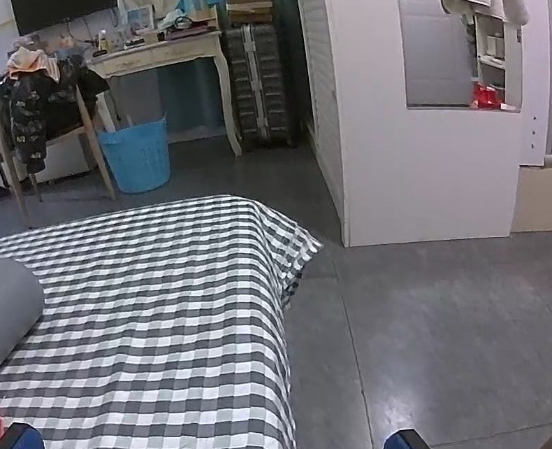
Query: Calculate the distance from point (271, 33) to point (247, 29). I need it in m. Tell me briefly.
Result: As the crow flies, point (271, 33) to point (247, 29) is 0.124 m.
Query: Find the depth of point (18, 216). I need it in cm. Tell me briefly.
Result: Along the camera's viewing axis, point (18, 216) is 209.5 cm out.
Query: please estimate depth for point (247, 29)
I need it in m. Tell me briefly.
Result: Point (247, 29) is at a depth of 2.120 m.
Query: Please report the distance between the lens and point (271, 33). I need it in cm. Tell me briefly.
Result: The estimated depth of point (271, 33) from the camera is 213.9 cm.
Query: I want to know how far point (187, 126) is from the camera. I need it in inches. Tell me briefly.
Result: The z-distance from the camera to point (187, 126) is 106.8 in.
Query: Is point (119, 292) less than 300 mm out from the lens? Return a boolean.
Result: False
